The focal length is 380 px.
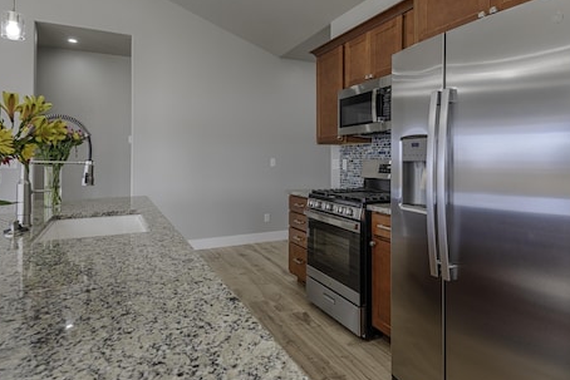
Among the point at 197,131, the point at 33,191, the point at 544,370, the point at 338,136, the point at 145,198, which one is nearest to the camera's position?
the point at 544,370

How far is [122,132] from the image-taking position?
17.7ft

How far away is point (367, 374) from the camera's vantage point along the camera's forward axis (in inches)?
88.9

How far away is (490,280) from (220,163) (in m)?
4.11

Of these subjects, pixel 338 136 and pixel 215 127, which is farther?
pixel 215 127

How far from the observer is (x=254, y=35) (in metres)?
4.92

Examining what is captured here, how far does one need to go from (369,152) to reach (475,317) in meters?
2.13

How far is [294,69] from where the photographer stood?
5541 mm

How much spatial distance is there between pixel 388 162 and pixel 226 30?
316 centimetres

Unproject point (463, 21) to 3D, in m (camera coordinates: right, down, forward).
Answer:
(0.91, -0.85, 1.81)

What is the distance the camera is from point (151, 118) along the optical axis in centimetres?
473

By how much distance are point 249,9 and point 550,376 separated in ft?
13.9

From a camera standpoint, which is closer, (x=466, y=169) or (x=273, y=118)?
(x=466, y=169)

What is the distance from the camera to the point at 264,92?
17.7ft

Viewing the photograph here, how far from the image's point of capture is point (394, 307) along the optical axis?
210cm

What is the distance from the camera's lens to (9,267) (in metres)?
1.12

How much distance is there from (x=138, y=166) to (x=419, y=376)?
3912mm

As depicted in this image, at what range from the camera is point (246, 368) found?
0.58 m

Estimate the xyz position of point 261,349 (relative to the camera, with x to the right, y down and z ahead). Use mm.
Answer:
(-36, 257, 641)

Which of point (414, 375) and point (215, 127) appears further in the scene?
point (215, 127)

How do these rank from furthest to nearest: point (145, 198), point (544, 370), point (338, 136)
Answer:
1. point (338, 136)
2. point (145, 198)
3. point (544, 370)

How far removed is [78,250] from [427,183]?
1.40 metres

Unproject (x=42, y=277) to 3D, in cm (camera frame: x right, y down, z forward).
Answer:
(-62, 22, 102)
